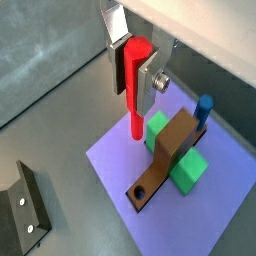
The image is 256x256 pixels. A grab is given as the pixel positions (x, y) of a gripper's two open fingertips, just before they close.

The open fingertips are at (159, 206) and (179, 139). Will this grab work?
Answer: No

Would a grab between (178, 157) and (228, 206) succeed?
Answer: No

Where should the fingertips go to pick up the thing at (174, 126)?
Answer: [[152, 141], [194, 194]]

